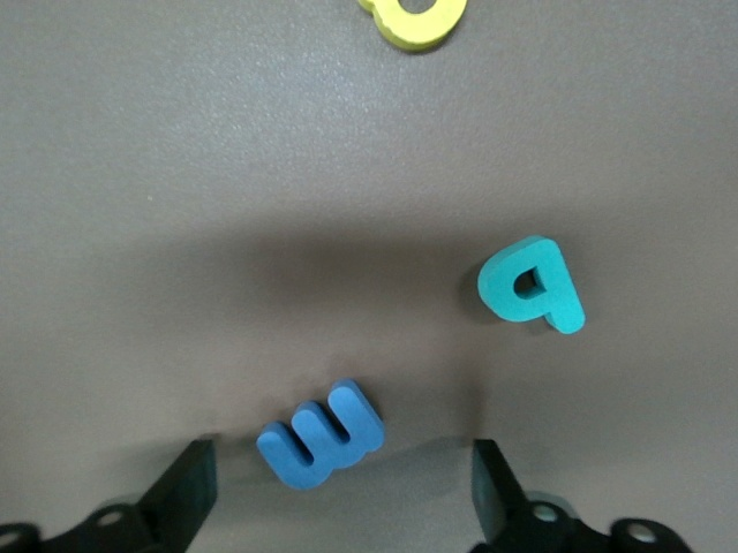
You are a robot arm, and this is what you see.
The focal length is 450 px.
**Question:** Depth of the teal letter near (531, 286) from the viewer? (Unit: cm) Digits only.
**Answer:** 14.0

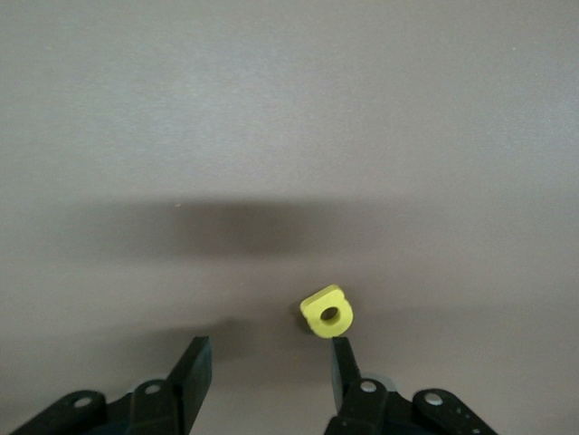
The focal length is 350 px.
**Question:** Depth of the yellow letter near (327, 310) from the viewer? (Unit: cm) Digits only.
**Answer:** 19.6

